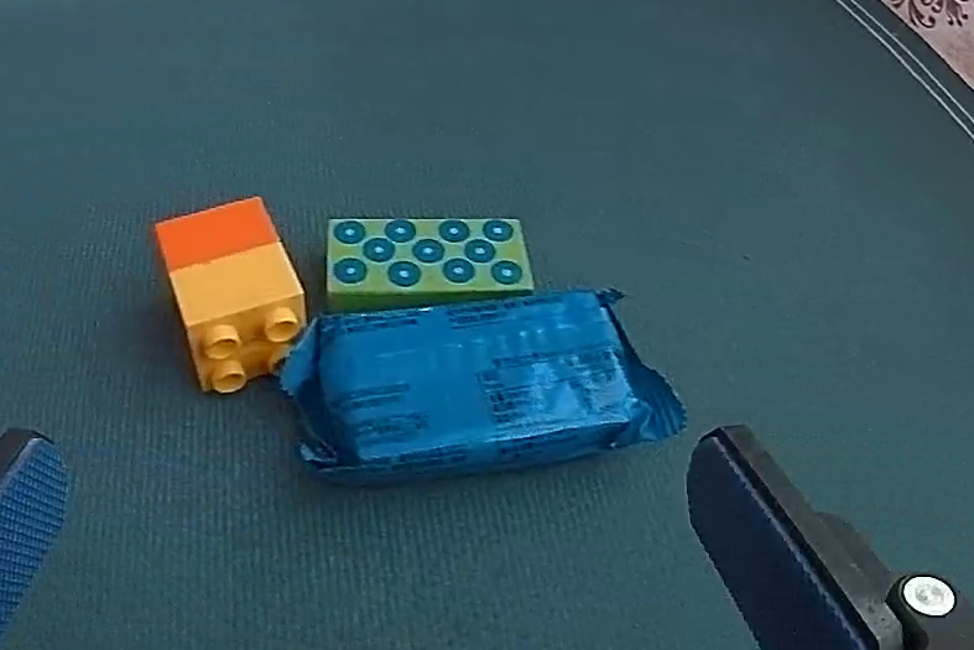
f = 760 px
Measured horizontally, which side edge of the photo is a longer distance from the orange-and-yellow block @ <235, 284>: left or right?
right
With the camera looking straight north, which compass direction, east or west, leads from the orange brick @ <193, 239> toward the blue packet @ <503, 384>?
east
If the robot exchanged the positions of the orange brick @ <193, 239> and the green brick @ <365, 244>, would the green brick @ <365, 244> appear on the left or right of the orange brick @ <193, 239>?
left
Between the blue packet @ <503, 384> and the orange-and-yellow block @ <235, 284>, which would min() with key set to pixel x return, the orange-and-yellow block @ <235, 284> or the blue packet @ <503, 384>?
the orange-and-yellow block
